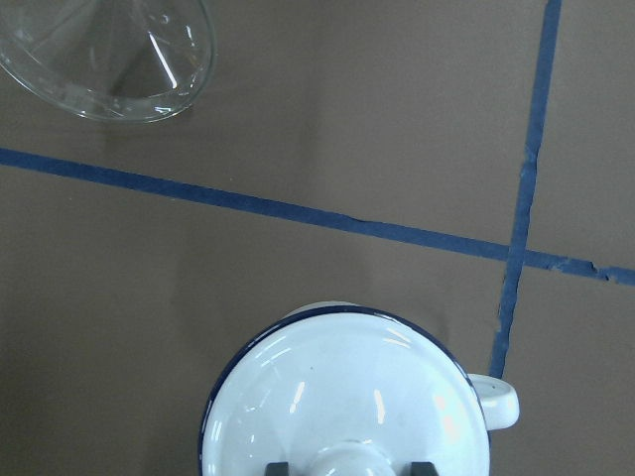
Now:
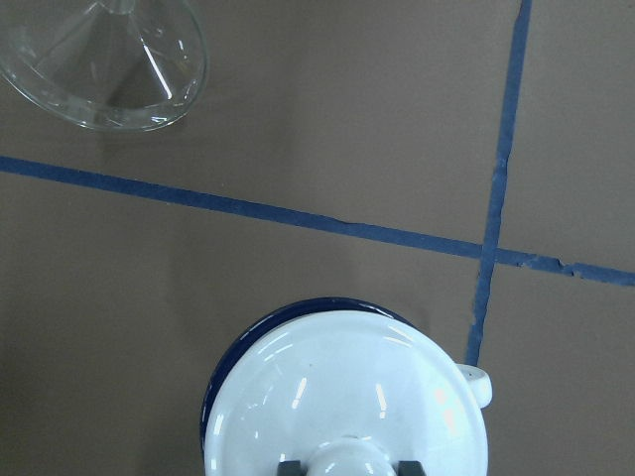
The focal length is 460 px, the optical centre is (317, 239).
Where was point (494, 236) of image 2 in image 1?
[522, 237]
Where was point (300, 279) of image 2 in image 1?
[312, 281]
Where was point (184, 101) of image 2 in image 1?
[189, 90]
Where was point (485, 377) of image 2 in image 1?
[511, 391]
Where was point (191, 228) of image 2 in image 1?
[198, 226]
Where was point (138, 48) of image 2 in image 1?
[142, 34]
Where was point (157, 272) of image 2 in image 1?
[161, 272]
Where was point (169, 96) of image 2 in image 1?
[174, 85]
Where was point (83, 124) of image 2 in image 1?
[83, 114]
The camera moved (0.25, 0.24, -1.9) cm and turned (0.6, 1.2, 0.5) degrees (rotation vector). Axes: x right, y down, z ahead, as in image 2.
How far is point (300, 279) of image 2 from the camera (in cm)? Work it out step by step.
Same point in image 1: (312, 281)
Lens distortion: small
Corrected for the turn = (312, 281) rotated by (-0.6, -1.2, -0.5) degrees = (303, 286)
Parallax in y = 286 - 279 = 7 px, too small to triangulate
Estimated depth ≈ 29.6 cm
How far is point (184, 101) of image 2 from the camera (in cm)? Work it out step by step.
Same point in image 1: (189, 90)
Lens distortion: small
Corrected for the turn = (189, 90) rotated by (-0.6, -1.2, -0.5) degrees = (178, 96)
Parallax in x = 178 - 184 = -6 px, too small to triangulate
Estimated depth ≈ 30.0 cm
